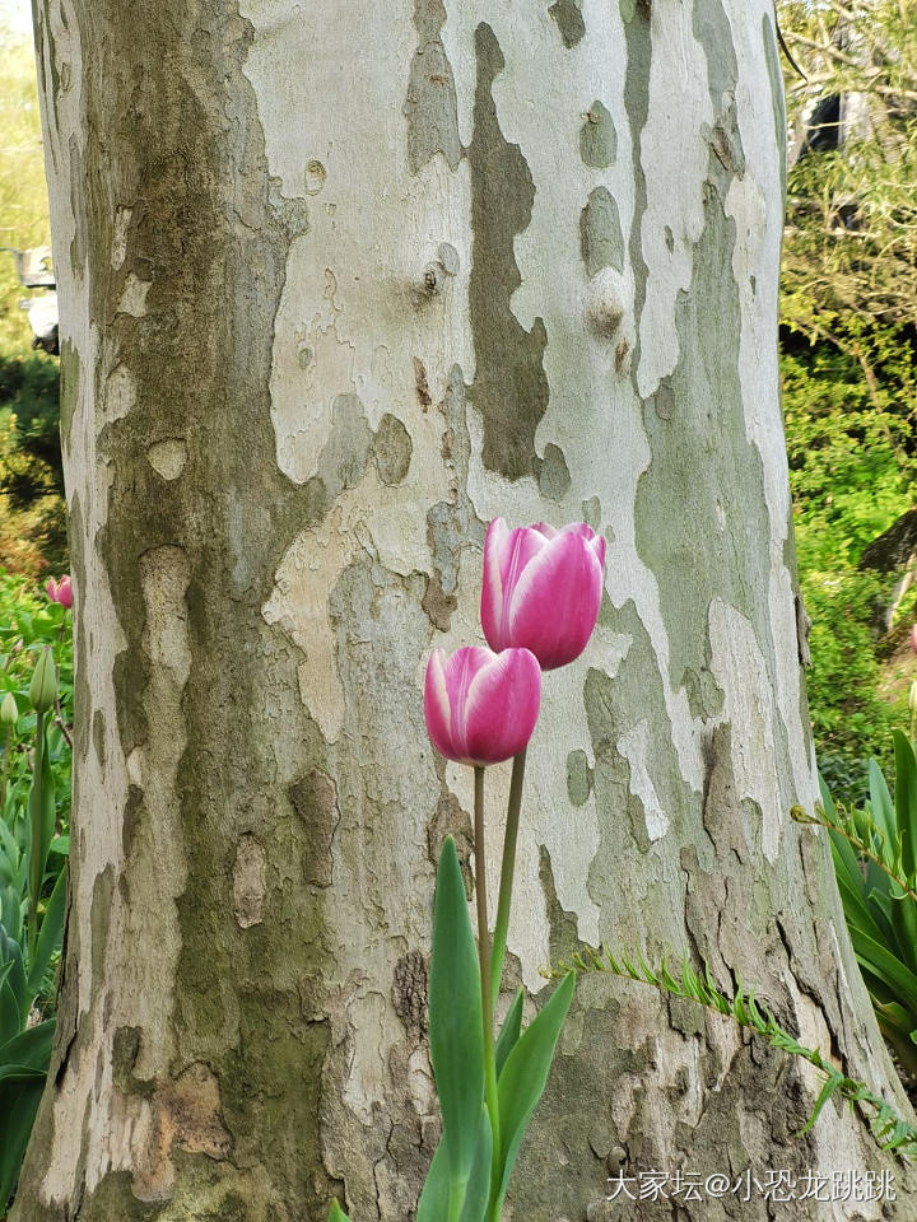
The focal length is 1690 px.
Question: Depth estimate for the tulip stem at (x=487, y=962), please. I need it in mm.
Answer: about 768 millimeters

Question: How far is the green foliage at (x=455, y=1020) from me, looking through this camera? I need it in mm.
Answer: about 781 millimeters

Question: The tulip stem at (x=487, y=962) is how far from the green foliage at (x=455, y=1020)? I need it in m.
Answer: about 0.035 meters

